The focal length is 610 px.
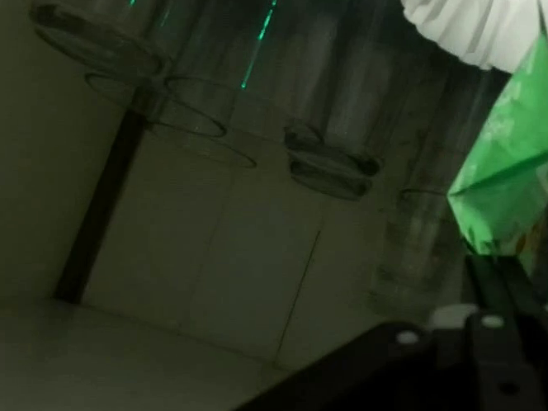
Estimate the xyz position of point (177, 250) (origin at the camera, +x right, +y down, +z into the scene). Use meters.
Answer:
(-0.077, 0.038, 0.519)

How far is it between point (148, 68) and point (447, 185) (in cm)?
17.6

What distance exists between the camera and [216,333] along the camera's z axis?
0.506 m

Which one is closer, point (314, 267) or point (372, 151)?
point (372, 151)

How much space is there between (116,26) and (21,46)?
2.48 inches

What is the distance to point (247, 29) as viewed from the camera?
33.8 centimetres

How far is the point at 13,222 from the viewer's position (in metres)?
0.403

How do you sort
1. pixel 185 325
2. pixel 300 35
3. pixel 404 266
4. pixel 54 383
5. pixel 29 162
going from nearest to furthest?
pixel 54 383 < pixel 300 35 < pixel 29 162 < pixel 404 266 < pixel 185 325

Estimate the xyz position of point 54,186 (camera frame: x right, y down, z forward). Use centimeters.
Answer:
(-14.6, -1.2, 44.6)

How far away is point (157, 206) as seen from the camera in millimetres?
526

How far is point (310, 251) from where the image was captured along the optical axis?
51.2 cm

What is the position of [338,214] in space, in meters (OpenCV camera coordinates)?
(0.055, 0.007, 0.513)

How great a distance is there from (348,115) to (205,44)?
8.9 cm

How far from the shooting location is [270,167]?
522mm

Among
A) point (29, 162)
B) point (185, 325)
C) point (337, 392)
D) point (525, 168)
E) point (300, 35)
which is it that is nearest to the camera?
point (337, 392)

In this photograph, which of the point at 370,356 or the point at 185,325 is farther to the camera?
the point at 185,325

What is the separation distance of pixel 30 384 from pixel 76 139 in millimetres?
230

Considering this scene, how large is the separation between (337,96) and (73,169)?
0.213 meters

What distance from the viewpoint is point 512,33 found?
31.9 cm

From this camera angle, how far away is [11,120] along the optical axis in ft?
1.174

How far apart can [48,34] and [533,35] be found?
9.67 inches

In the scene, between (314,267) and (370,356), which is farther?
(314,267)

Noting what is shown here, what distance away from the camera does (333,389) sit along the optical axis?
102 mm
